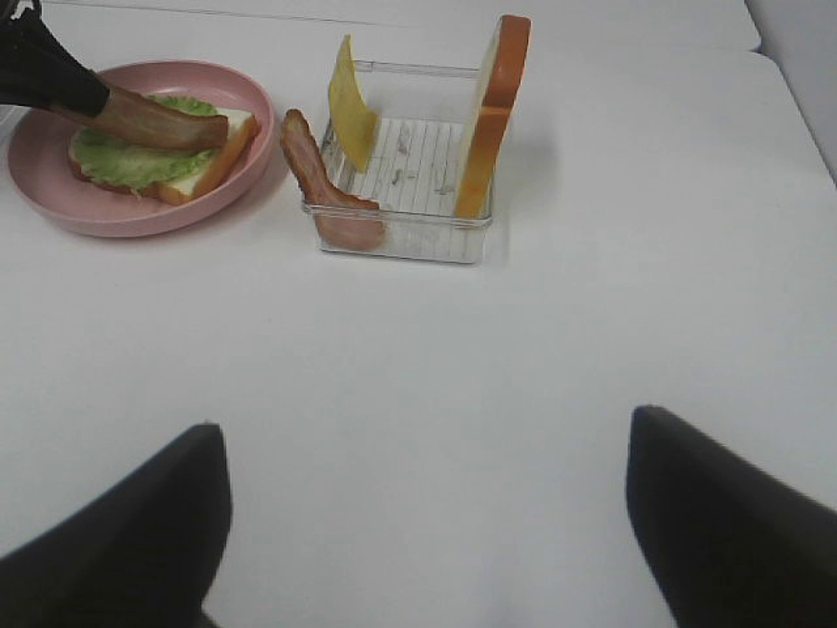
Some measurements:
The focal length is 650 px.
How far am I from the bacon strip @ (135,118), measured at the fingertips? I estimate 17.3 inches.
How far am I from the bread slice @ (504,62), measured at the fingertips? I estimate 13.2 inches.
